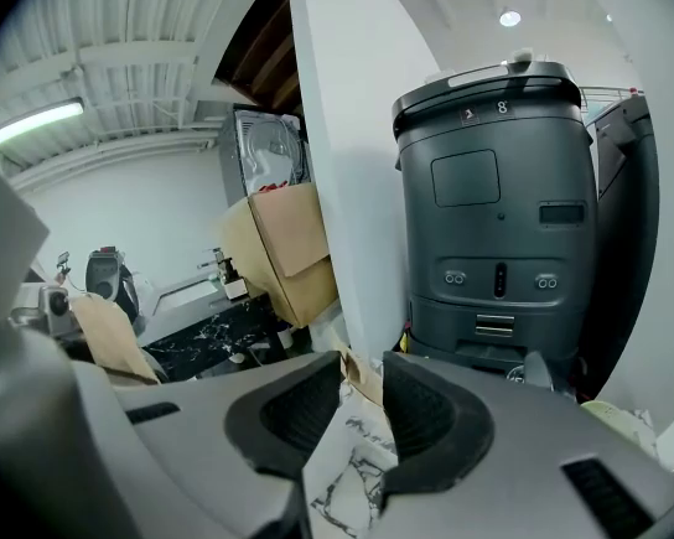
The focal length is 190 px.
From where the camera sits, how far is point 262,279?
658 millimetres

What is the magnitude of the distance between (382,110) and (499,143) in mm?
590

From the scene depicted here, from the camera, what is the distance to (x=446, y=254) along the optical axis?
1.432 ft

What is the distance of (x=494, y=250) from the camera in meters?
0.35

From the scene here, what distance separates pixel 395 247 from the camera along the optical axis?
2.554ft

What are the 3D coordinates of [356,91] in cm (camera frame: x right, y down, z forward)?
(5.4, -66.0, 52.1)

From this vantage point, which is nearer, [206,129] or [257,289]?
[257,289]

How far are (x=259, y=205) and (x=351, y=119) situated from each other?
420mm

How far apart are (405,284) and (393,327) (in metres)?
0.22

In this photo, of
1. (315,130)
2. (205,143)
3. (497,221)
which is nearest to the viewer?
(497,221)

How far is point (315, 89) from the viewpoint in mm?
439

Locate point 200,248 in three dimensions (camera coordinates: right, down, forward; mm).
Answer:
(-2009, -280, 2451)

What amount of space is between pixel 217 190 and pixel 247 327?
281.4 cm

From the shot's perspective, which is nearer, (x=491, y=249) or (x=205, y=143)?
(x=491, y=249)

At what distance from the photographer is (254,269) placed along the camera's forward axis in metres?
0.67

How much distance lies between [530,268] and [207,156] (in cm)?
356.5

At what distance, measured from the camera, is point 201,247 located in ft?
8.08

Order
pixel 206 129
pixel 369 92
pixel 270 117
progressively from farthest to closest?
pixel 206 129
pixel 270 117
pixel 369 92

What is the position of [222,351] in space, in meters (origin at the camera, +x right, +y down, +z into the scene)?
(-0.354, 0.251, 0.516)

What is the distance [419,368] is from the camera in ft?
0.25

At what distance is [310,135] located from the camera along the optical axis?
0.52m

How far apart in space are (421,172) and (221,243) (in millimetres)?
905

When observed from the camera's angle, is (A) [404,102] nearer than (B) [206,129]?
Yes
